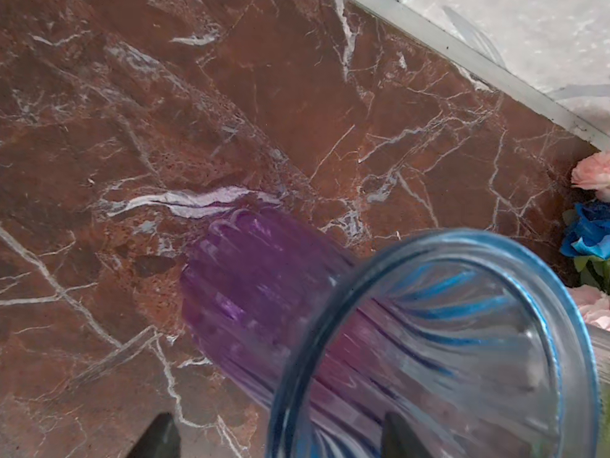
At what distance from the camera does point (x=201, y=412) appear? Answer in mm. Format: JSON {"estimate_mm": 309}
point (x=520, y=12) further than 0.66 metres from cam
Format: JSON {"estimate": false}
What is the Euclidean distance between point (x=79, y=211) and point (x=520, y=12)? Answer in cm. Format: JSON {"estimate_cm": 37}
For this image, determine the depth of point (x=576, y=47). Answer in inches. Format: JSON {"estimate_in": 15}
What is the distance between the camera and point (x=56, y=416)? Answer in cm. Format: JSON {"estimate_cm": 27}
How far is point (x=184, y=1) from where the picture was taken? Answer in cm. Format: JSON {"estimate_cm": 29}
